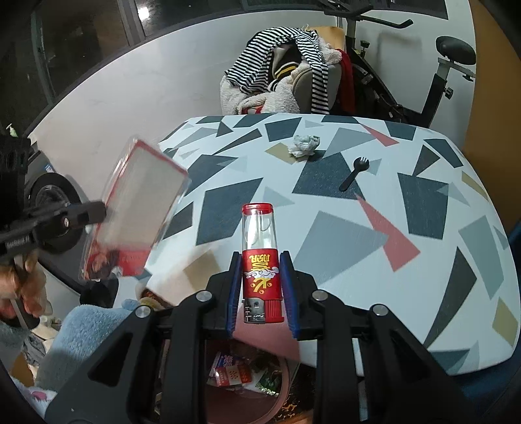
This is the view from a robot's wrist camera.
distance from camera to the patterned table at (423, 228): 8.5 in
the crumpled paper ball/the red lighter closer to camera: the red lighter
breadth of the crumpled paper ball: 1.7 in
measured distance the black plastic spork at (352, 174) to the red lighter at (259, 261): 10.8 in
